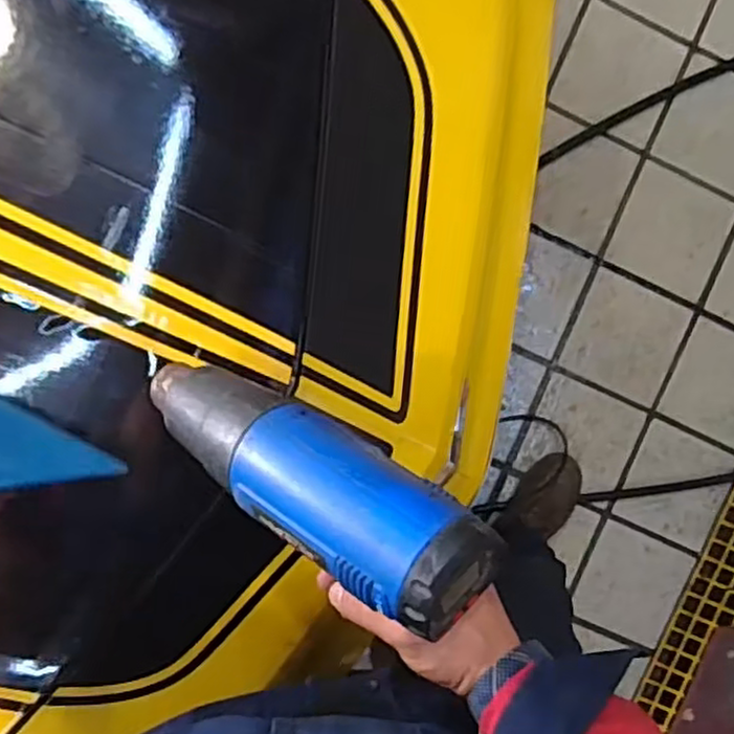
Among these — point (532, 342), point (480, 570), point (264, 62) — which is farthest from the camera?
point (532, 342)

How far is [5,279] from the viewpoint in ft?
1.90

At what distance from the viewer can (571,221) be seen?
4.923 feet

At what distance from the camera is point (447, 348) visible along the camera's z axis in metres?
0.70

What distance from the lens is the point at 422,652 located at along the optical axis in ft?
1.35

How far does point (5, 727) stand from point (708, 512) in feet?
4.15

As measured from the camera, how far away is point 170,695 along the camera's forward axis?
0.61 m

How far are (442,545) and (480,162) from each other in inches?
17.73

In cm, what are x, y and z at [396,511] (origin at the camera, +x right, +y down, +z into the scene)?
(1.6, 7.6, 38.2)

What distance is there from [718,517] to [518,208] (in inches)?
32.80

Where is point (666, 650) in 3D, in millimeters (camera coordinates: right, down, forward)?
(601, 561, 1349)

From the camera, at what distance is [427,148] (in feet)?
2.30

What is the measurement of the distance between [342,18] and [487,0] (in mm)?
140

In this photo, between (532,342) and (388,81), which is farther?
(532,342)

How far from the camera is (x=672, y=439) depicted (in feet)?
4.68

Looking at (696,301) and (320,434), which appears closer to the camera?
(320,434)

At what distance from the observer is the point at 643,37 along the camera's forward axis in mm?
1554

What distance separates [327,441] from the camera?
42.3 cm

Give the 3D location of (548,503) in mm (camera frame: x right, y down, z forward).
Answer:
(333, 250, 1318)

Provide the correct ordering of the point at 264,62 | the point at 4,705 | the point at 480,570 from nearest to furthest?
the point at 480,570 → the point at 4,705 → the point at 264,62

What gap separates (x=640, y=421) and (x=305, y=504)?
3.782ft

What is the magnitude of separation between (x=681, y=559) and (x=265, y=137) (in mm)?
1133
